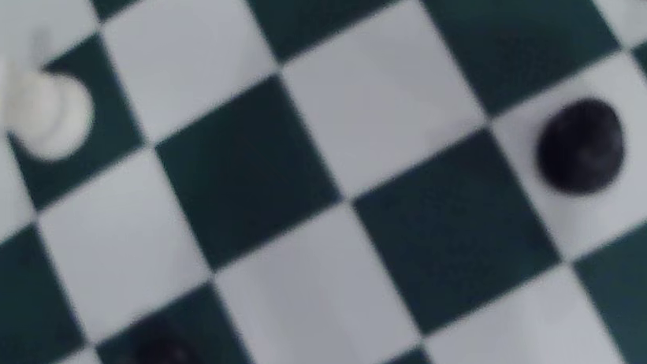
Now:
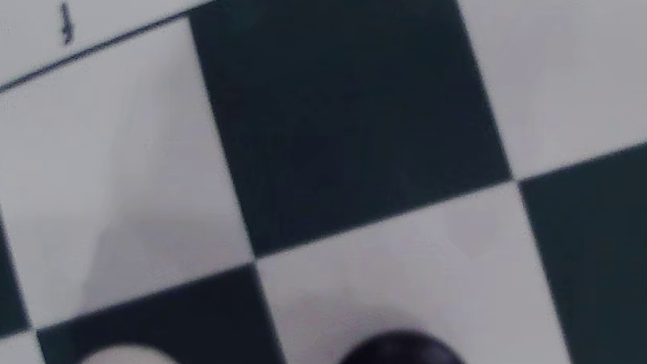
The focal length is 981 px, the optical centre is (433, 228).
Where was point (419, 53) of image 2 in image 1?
out of view
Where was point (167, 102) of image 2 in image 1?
out of view
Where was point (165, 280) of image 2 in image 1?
[59, 53]
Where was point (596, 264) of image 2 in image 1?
out of view
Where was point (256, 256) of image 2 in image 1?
[101, 27]
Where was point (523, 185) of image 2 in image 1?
out of view
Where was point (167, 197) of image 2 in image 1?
[57, 13]
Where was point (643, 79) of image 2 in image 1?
out of view
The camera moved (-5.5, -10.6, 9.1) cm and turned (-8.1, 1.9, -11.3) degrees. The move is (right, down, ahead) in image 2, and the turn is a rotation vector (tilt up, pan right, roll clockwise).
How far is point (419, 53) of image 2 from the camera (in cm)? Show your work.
Match in image 1: out of view, so can't triangulate
Depth: about 13.1 cm
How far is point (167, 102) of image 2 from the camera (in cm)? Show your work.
Match in image 1: out of view, so can't triangulate
Depth: about 13.3 cm
